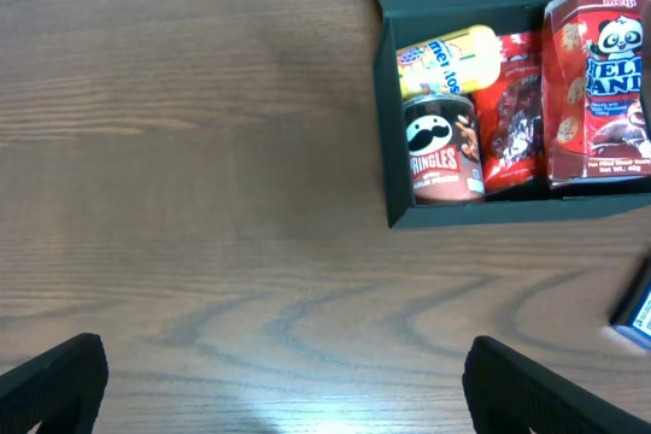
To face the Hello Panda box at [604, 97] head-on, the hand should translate 24.1 centimeters to the right and 2.6 centimeters up.
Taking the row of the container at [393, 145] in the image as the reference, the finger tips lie below it.
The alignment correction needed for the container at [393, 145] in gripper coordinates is 10.2 centimeters to the right and 2.5 centimeters down.
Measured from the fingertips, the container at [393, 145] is 29.6 centimeters away.
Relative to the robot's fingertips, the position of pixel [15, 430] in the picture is lower.
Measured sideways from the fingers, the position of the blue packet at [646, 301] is 31.1 centimeters to the right.
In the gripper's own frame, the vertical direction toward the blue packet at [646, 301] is down.
